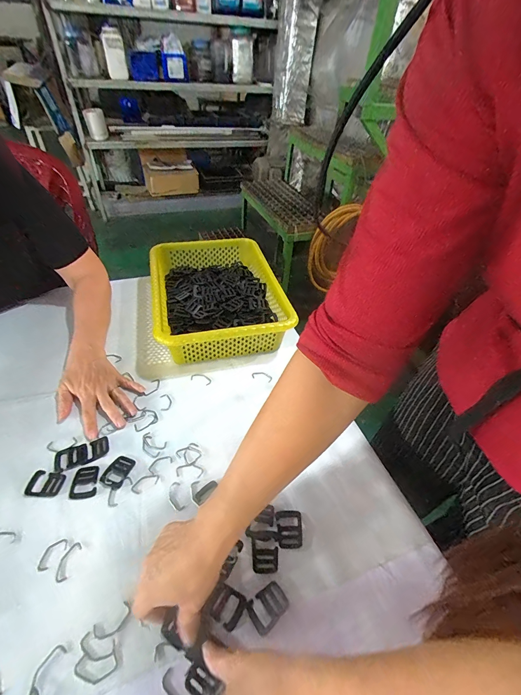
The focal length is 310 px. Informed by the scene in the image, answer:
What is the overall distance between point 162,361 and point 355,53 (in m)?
2.027

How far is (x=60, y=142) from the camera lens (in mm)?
1909

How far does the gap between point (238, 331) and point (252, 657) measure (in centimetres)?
40.4

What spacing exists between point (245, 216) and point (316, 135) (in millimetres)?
944

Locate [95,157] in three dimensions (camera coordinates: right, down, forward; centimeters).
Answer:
(-122.8, -140.9, 232.7)

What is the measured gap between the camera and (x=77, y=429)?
0.477 m

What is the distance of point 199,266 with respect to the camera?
792mm

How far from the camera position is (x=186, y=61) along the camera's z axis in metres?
2.000

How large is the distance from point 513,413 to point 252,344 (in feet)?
1.304

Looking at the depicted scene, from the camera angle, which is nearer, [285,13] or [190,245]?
[190,245]

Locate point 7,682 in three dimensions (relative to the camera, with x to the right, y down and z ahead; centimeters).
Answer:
(-23.1, 30.6, 28.6)

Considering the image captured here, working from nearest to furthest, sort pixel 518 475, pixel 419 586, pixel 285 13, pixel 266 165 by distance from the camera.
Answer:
1. pixel 518 475
2. pixel 419 586
3. pixel 285 13
4. pixel 266 165

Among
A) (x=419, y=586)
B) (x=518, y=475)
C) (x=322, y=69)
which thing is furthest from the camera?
(x=322, y=69)

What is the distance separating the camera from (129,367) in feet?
1.888

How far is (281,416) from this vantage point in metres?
0.267

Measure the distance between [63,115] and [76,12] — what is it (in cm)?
49.3

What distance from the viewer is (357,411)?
0.277m

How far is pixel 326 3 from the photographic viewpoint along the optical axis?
1739 mm

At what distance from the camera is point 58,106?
173.5 centimetres

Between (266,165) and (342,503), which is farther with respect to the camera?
(266,165)

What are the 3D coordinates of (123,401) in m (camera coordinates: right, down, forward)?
(-0.223, 0.087, 0.510)

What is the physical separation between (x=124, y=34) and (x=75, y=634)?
246.7 cm

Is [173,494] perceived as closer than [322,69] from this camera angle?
Yes
